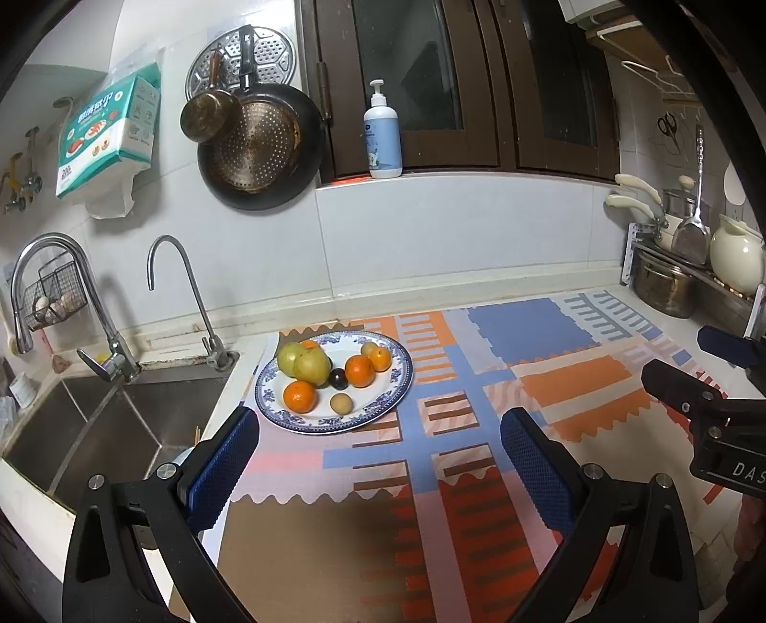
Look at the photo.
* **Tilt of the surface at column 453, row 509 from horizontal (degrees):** 0
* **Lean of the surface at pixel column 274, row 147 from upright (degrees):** 3
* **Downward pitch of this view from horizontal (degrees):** 26
